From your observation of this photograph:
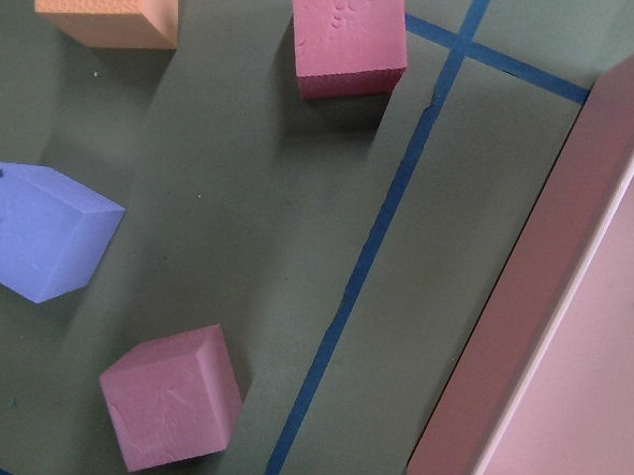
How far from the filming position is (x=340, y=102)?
0.32 m

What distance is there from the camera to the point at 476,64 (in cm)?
31.8

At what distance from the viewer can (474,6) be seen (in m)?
0.32

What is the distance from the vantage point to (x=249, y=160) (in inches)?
12.84

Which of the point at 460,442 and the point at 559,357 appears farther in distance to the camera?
the point at 559,357

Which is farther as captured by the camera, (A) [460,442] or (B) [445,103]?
(B) [445,103]

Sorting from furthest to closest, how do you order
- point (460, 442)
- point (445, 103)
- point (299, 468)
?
point (299, 468)
point (445, 103)
point (460, 442)

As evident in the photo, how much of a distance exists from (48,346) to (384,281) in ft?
0.77

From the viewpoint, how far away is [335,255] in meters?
0.33

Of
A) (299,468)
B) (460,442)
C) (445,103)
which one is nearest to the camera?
(460,442)

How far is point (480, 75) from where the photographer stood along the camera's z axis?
31.9cm

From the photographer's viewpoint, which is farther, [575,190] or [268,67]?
[268,67]

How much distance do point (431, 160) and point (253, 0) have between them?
0.15m

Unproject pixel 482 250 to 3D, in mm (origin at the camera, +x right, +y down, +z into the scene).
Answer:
(108, 8, 327)

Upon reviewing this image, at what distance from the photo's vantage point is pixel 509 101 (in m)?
0.32

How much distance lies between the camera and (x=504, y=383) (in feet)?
0.81

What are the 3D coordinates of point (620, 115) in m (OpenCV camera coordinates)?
(0.157, -0.063, 0.257)

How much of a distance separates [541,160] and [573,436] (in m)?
0.18

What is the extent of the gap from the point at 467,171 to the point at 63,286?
0.862ft

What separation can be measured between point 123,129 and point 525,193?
0.876 ft

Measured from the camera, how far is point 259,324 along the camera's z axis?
33.5 cm

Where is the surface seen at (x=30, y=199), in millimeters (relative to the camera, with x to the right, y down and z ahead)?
(-159, -21, 272)

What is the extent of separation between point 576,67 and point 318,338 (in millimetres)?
243
